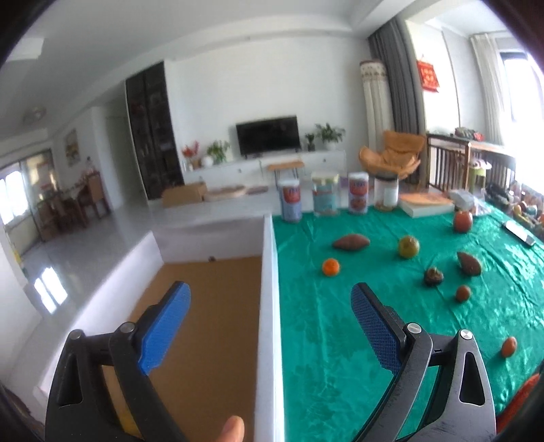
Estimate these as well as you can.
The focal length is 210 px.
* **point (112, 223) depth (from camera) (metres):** 2.68
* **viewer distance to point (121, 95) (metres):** 2.72
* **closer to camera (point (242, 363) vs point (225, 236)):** point (242, 363)
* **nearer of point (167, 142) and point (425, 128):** point (425, 128)
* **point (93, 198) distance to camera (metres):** 2.94
